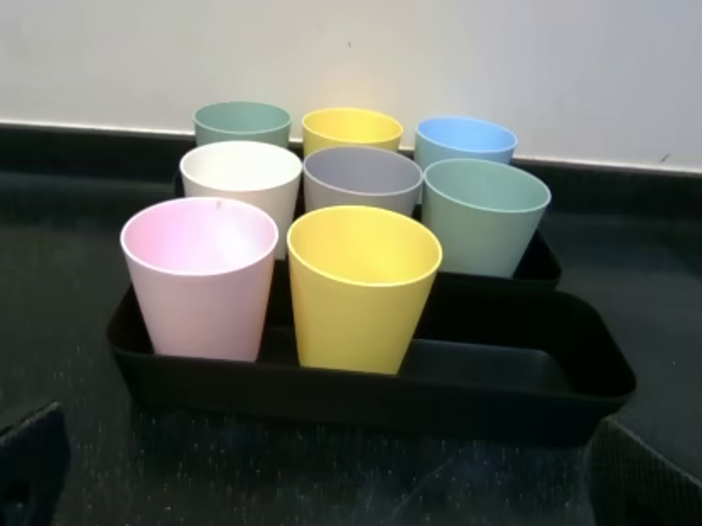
The camera is separated from point x=311, y=312 by 26.2 centimeters.
The z-distance from the camera to the tray at x=513, y=391 is 26.6 centimeters.
Point x=85, y=154 lies at roughly 48.7 centimeters from the camera.
